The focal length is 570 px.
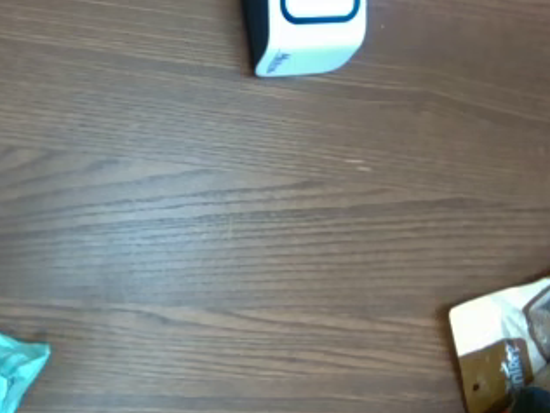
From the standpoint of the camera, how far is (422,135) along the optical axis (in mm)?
579

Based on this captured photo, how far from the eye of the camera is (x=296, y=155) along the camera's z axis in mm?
525

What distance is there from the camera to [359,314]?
1.734 ft

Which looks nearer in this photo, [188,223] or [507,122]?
[188,223]

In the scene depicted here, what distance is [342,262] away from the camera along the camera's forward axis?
0.53 m

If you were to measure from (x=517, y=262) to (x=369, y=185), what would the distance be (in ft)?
0.58

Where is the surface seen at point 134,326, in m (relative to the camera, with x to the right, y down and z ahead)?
(-0.115, 0.098, 0.450)

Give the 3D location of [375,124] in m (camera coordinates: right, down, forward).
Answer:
(0.092, -0.077, 0.561)

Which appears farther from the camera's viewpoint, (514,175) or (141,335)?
(514,175)

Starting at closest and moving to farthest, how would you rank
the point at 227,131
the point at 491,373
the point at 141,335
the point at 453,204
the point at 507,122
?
the point at 141,335 < the point at 227,131 < the point at 491,373 < the point at 453,204 < the point at 507,122

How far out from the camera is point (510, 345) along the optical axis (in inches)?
21.69

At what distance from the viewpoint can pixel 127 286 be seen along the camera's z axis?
45.1 centimetres

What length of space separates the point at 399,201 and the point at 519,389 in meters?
0.20

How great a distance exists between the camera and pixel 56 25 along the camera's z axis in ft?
1.50

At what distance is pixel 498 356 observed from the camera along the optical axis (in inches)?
21.55

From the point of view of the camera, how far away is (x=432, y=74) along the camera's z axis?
59.3 cm

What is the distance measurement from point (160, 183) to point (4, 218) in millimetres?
131

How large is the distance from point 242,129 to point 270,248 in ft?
0.35

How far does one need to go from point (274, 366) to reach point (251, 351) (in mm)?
25

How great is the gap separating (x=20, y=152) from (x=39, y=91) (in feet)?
0.18

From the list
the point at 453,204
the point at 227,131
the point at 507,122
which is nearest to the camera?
the point at 227,131

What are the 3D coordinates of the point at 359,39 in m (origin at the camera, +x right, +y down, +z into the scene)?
(0.068, -0.140, 0.493)

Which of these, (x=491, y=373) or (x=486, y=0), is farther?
(x=486, y=0)
